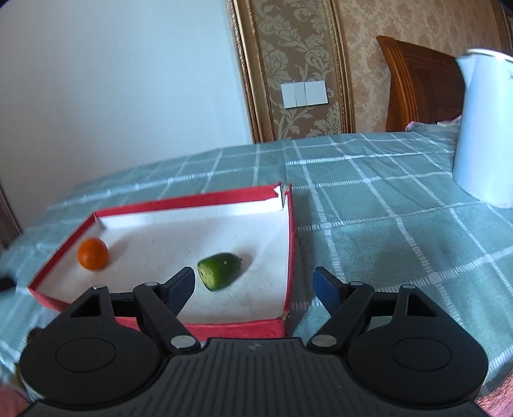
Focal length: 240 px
Measure the width of the cut green fruit from the image. Roughly is fine. Reply in plain English.
Answer:
The physical width of the cut green fruit comes out to 40 mm.
Which is further into the scene, the wooden headboard or the teal checked cloth? Reply in plain English.
Answer:
Of the wooden headboard and the teal checked cloth, the camera is farther from the wooden headboard.
Looking at this photo, what's the depth of the cut green fruit? Roughly is fine. Reply in plain English.
Answer:
The depth of the cut green fruit is 202 mm.
Estimate the distance that separates the wooden headboard at (423, 86) and the cut green fruit at (219, 270). Roughly is fine. Reply in plain English.
Answer:
As the crow flies, the wooden headboard to the cut green fruit is 1155 mm.
